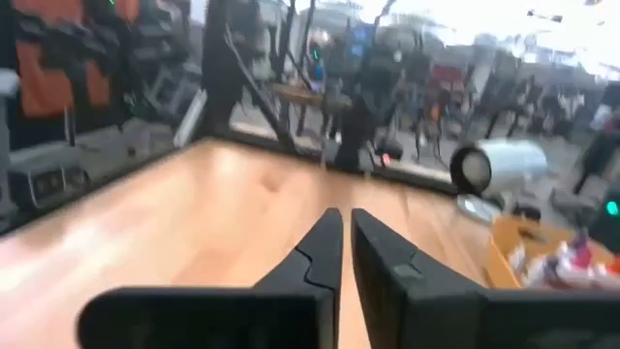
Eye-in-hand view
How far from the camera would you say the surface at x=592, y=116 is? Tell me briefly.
About 389.7 cm from the camera.
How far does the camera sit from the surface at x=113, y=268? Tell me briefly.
Close to 31.9 cm.
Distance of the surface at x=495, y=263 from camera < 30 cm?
No
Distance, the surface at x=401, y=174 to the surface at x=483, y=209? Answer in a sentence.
It's about 19.4 cm.
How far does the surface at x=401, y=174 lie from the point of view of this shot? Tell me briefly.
Roughly 76.9 cm.
